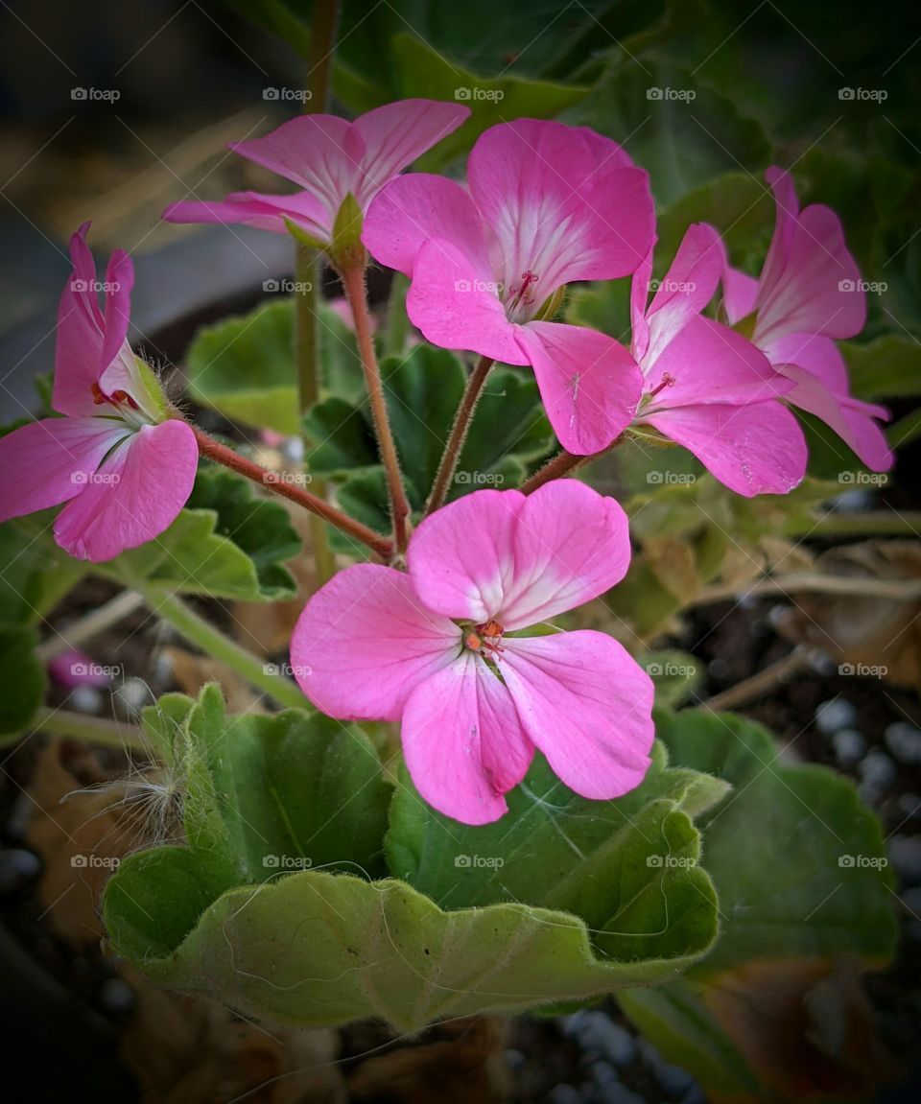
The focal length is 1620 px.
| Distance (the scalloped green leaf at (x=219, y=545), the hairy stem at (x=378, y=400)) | 2.8 cm. |
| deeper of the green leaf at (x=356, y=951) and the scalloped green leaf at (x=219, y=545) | The scalloped green leaf. |
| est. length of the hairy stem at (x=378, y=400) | 3.4 cm. |
